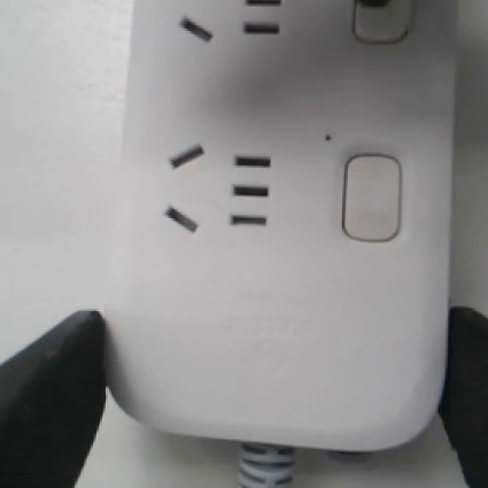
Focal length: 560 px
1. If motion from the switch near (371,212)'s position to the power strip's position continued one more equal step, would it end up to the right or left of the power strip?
Left.
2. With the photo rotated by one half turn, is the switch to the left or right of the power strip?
Left.
